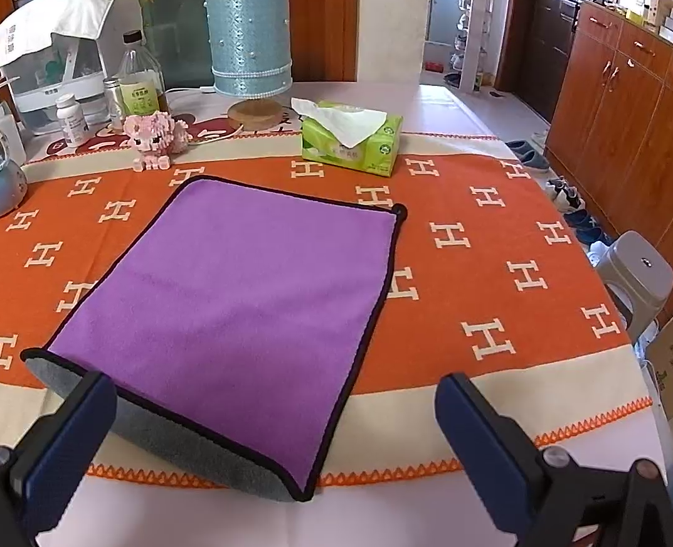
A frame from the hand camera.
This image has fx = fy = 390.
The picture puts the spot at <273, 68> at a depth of twenty-one inches.
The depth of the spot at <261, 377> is thirteen inches.
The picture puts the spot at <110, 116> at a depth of twenty-five inches.
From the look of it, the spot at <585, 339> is fifteen inches from the camera.
